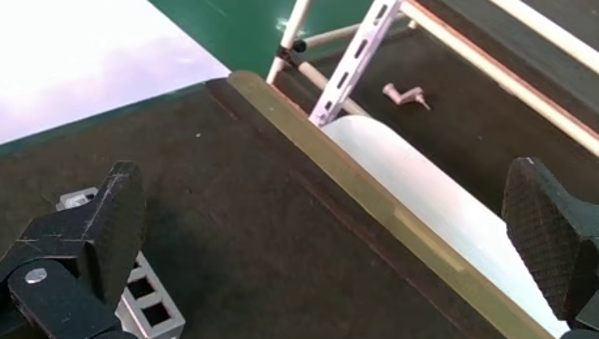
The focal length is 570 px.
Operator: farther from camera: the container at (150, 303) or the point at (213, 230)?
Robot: The point at (213, 230).
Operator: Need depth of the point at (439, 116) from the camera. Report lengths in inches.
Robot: 63.4 inches.
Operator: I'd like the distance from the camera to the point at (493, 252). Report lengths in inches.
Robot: 24.9 inches.
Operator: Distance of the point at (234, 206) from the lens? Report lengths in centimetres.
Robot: 45.9 centimetres.
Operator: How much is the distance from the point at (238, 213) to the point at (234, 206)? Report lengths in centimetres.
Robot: 0.7 centimetres.
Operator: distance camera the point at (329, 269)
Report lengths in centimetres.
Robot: 45.9 centimetres.
